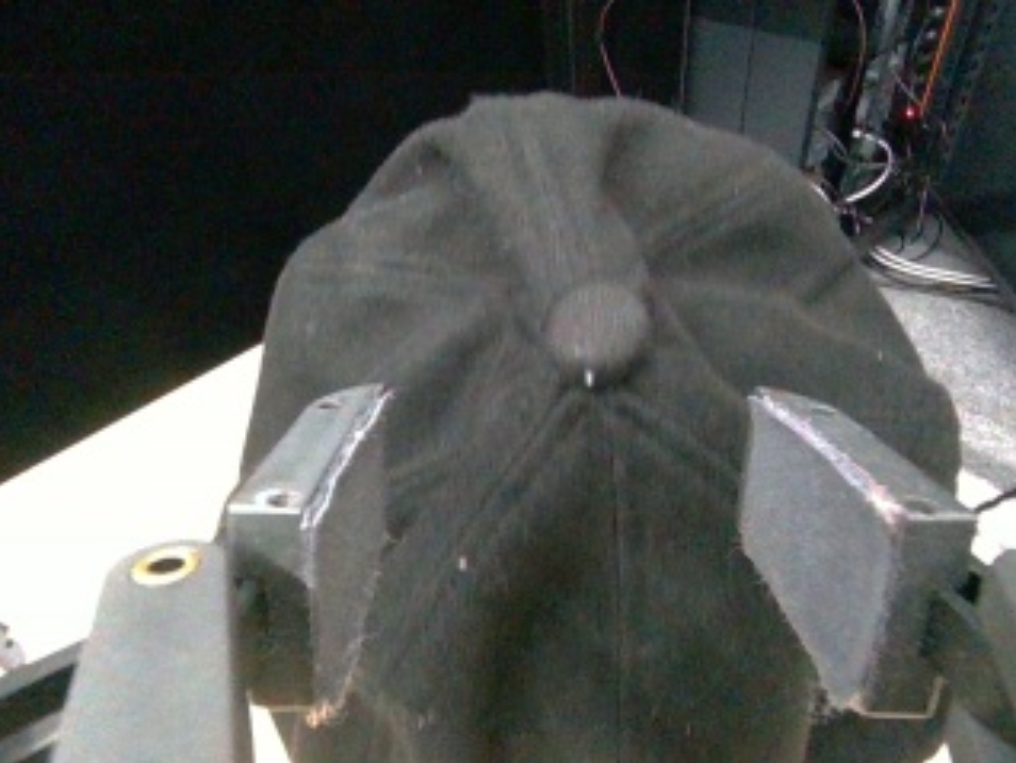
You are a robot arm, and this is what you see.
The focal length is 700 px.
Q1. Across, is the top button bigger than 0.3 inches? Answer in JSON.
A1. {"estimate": true}

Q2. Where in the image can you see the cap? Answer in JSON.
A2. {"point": [589, 397]}

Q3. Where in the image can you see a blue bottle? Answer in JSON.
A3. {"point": null}

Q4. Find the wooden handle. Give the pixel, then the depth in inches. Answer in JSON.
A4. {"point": null, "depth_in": null}

